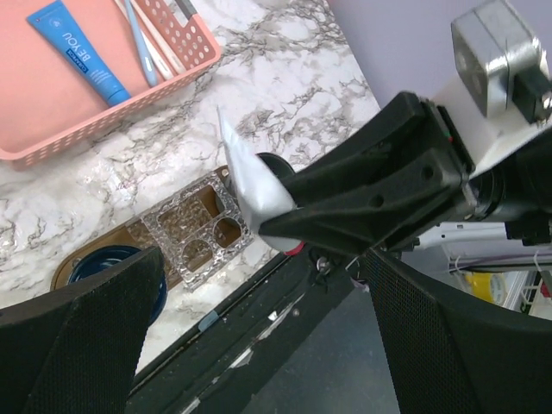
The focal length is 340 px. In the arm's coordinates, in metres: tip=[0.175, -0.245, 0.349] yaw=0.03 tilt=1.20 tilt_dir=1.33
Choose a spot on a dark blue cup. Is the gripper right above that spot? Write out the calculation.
Dark blue cup: at (104, 258)
Going straight down, the gripper lands at: (118, 280)
Error right in the image ≈ -0.032 m
Error up in the image ≈ 0.016 m
Image right, in the arm's axes = (cos(yaw), sin(yaw)) = (cos(0.03), sin(0.03)) = (1.000, 0.030)
Image up, in the arm's axes = (-sin(yaw), cos(yaw)) = (-0.030, 1.000)
Move = error right * image right + error up * image up = -0.032 * (1.000, 0.030) + 0.016 * (-0.030, 1.000) = (-0.032, 0.015) m
New position = tip + move = (0.175, -0.245) + (-0.032, 0.015) = (0.143, -0.230) m
Length of the move = sqrt((-0.032)^2 + 0.015^2) = 0.035 m
Lined up (within 0.02 m)? 0.035 >= 0.02, so no
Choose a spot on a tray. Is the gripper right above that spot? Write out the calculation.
Tray: at (50, 109)
Going straight down, the gripper lands at: (118, 280)
Error right in the image ≈ -0.098 m
Error up in the image ≈ 0.198 m
Image right, in the arm's axes = (cos(yaw), sin(yaw)) = (cos(0.03), sin(0.03)) = (1.000, 0.030)
Image up, in the arm's axes = (-sin(yaw), cos(yaw)) = (-0.030, 1.000)
Move = error right * image right + error up * image up = -0.098 * (1.000, 0.030) + 0.198 * (-0.030, 1.000) = (-0.104, 0.195) m
New position = tip + move = (0.175, -0.245) + (-0.104, 0.195) = (0.071, -0.050) m
Length of the move = sqrt((-0.104)^2 + 0.195^2) = 0.221 m
Lined up (within 0.02 m)? 0.221 >= 0.02, so no
